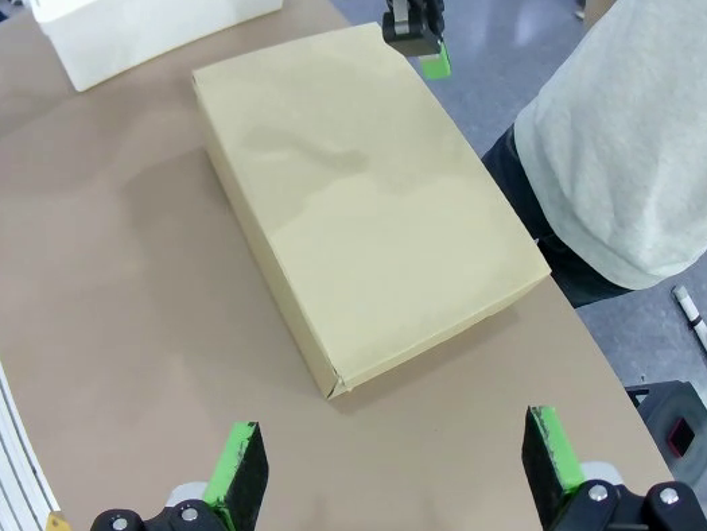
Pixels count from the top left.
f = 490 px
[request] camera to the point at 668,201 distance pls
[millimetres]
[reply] 508
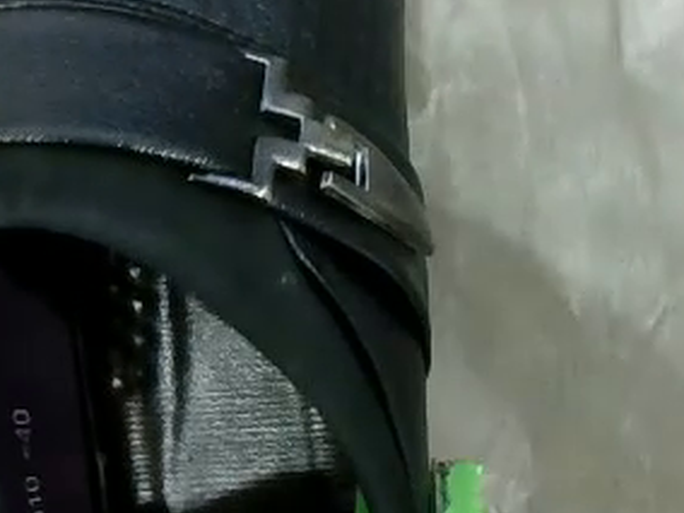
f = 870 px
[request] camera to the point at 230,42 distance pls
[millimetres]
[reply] 105
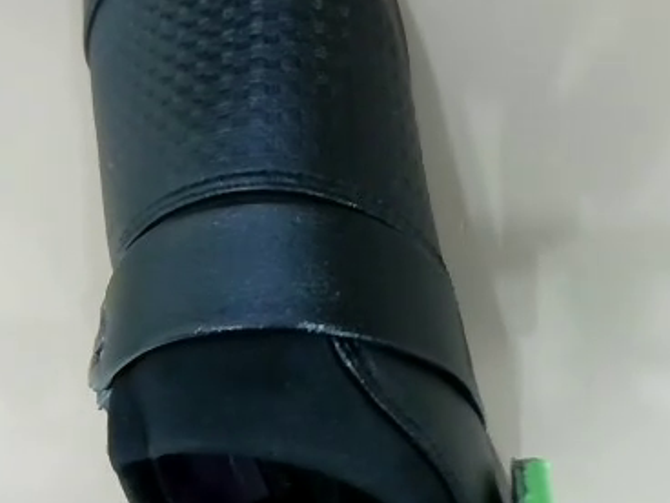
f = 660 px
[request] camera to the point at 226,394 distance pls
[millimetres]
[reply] 90
